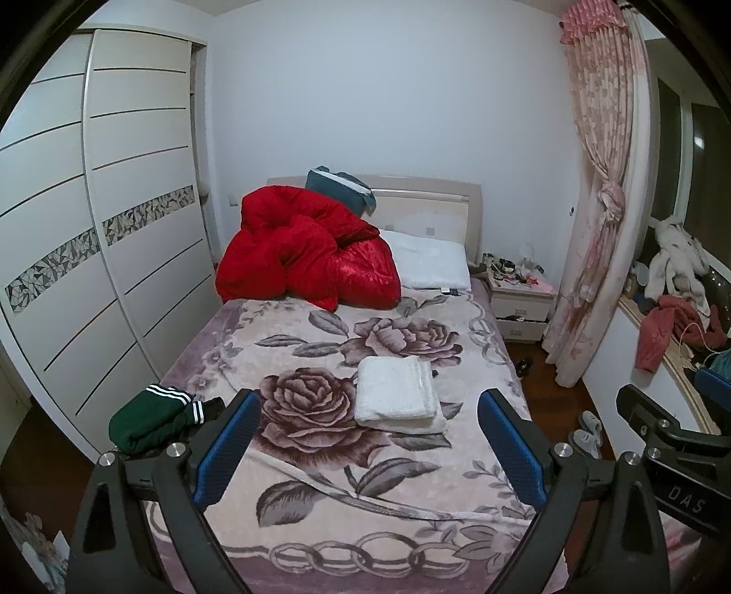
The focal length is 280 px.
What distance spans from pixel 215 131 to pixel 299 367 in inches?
75.57

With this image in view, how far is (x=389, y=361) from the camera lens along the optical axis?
1012 millimetres

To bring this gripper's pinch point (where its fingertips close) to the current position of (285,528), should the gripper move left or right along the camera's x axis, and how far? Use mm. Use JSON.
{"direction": "left", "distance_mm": 215}

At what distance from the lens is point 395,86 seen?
139.4 centimetres

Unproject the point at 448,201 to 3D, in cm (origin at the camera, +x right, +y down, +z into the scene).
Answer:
(52.8, -73.4, 172.2)

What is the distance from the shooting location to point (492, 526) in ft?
1.798

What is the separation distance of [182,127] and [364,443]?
2169 mm

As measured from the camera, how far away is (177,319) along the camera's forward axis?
1596 mm

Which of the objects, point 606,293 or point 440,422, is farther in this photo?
point 606,293

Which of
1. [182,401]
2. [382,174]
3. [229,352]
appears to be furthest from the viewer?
[382,174]

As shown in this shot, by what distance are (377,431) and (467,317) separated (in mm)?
815

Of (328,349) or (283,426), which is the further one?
(328,349)

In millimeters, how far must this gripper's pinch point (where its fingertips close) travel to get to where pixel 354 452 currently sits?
747

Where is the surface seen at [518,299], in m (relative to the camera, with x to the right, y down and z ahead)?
(1.029, -0.080, 1.739)

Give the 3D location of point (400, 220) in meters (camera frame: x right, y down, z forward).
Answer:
(0.209, -0.614, 1.815)

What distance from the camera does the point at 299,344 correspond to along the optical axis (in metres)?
1.198

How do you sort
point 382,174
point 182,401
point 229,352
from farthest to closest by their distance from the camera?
point 382,174
point 229,352
point 182,401

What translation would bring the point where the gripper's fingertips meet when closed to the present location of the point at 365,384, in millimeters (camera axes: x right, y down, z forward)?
(-12, 214, 800)

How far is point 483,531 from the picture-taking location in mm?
540

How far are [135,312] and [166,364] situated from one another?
43.4cm

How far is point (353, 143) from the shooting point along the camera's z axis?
1.635 m

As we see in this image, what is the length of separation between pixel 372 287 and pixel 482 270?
864 millimetres

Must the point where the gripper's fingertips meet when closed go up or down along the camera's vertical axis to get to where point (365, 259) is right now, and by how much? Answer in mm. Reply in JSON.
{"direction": "up", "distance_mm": 313}

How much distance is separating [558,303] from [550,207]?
2.394ft

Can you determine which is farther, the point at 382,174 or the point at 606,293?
the point at 382,174

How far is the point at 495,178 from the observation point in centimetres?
164.5

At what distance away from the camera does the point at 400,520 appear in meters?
0.581
